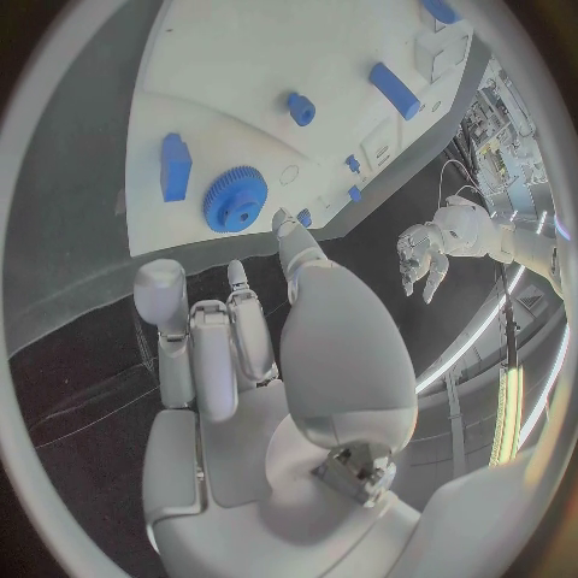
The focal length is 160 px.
1. Say the depth of the gear located at (234,199). Answer in mm.
119 mm
2. Is it the case that the small blue block located at (176,166) lies farther from the camera than the spot at (330,230)? Return a boolean.
False
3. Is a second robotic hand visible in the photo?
Yes, on the right side
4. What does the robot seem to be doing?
Handling blue parts on a white surface
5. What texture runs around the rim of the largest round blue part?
Evenly spaced teeth or ridges
6. How far is it from the spot at (141,344) over to the small blue block located at (176,166), in mm?
672 mm
7. I'd like the distance from the camera to the spot at (187,163). Answer in mm.
61 mm
